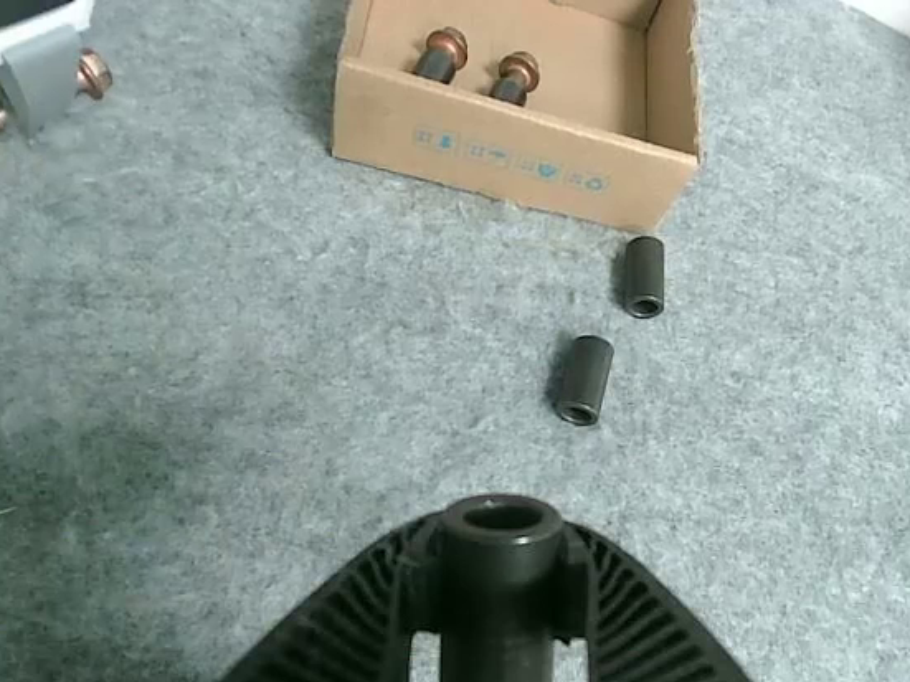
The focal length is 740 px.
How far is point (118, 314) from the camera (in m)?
0.268
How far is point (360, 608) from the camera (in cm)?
9.9
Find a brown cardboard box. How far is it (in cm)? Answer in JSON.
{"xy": [507, 152], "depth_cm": 31.3}
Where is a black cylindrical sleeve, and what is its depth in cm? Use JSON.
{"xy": [497, 663], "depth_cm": 10.8}
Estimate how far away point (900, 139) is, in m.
0.449
